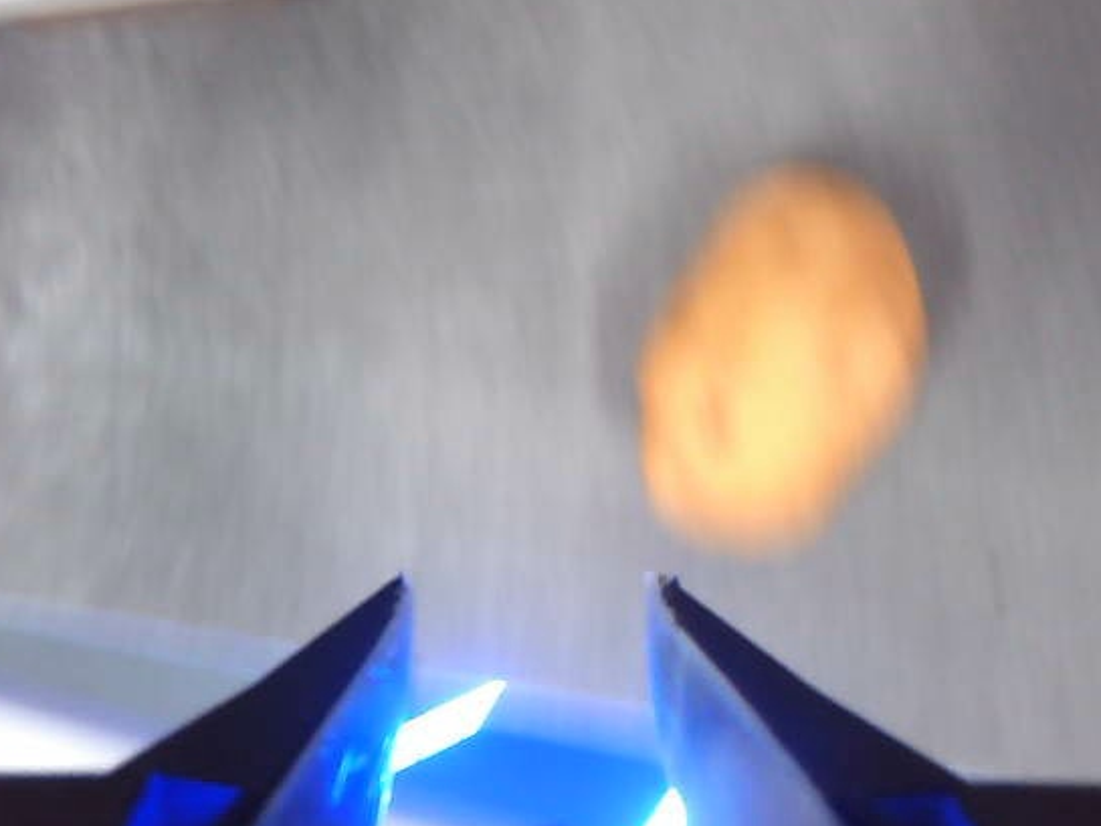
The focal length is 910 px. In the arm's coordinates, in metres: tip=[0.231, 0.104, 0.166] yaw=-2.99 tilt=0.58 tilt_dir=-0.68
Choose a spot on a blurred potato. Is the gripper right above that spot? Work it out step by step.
Blurred potato: pixel (784, 354)
Going straight down, the gripper lands at: (540, 599)
Error right in the image ≈ 0.019 m
Error up in the image ≈ 0.048 m
Image right, in the arm's axes = (cos(yaw), sin(yaw)) = (cos(-2.99), sin(-2.99)) = (-0.989, -0.151)
Image up, in the arm's axes = (-sin(yaw), cos(yaw)) = (0.151, -0.989)
Move = error right × image right + error up × image up = 0.019 × (-0.989, -0.151) + 0.048 × (0.151, -0.989) = (-0.012, -0.050) m
New position = tip + move = (0.231, 0.104) + (-0.012, -0.050) = (0.219, 0.054) m
Length of the move = √((-0.012)² + (-0.050)²) = 0.051 m
Lined up (within 0.02 m)? 0.051 ≥ 0.02, so no
